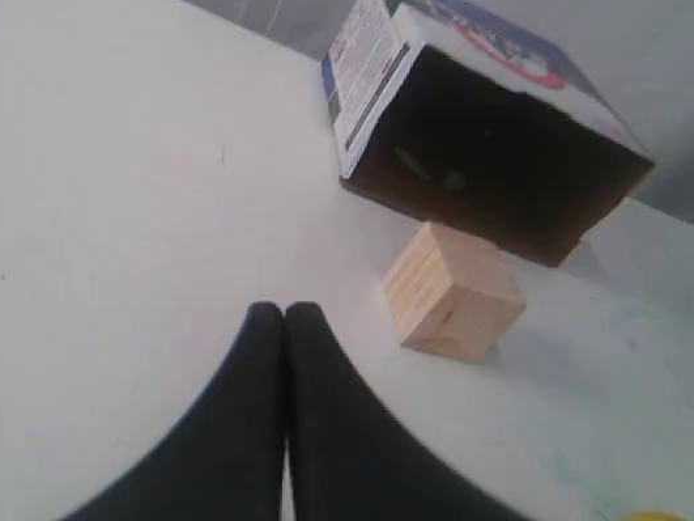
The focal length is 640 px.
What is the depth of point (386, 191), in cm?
53.4
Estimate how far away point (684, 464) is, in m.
0.459
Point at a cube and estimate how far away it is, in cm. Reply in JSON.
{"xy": [454, 292], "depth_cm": 38.7}
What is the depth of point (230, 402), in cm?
8.2
